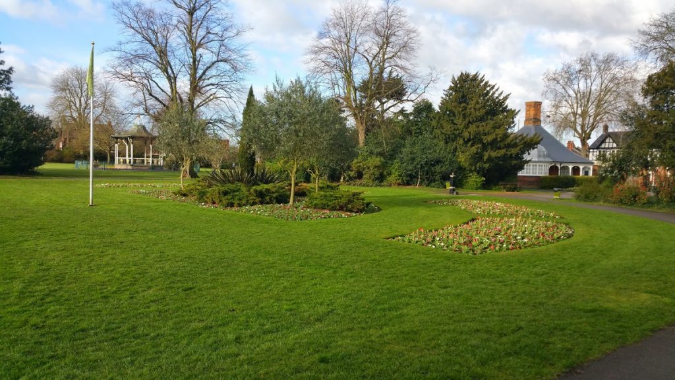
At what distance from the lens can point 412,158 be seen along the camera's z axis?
35.6 meters

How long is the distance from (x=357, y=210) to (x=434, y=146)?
20151mm

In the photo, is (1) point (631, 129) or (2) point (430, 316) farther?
(1) point (631, 129)

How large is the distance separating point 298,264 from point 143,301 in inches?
118

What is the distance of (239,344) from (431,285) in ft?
11.4

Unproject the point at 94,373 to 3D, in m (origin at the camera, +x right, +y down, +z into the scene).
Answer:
(-2.09, 1.58, 4.02)

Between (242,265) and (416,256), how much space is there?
11.5 feet

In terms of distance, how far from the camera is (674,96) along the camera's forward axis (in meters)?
20.4

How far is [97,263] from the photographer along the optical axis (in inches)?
311

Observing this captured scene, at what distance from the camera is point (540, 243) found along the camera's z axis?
11.2m

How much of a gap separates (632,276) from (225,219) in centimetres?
1060

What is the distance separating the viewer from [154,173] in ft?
169

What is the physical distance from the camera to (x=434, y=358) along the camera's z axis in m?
4.38

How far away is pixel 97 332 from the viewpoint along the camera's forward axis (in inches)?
195

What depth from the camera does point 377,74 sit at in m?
41.8

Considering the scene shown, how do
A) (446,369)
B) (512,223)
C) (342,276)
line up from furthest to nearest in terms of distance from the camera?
(512,223), (342,276), (446,369)

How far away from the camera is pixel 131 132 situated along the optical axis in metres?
64.7

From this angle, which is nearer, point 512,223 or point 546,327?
point 546,327

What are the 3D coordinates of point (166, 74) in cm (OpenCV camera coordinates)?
(-1489, -1001, 4069)

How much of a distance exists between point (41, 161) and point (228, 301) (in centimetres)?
3735

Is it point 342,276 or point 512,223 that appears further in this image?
point 512,223

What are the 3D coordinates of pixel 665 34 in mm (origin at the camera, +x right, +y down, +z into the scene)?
(20634, -9767, 29406)

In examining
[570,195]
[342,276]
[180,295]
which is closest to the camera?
[180,295]
